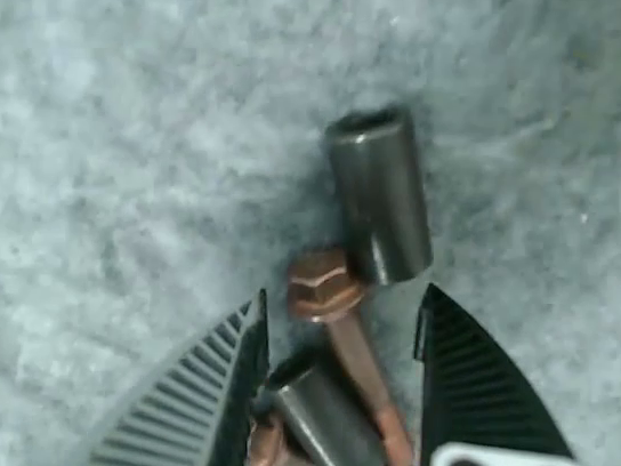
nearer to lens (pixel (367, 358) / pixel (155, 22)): Pixel (155, 22).
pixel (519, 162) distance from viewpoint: 4.9 inches.
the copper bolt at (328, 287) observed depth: 4.8 inches.
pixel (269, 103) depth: 4.7 inches.
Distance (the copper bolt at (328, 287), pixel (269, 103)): 1.7 inches.
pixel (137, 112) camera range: 4.7 inches.
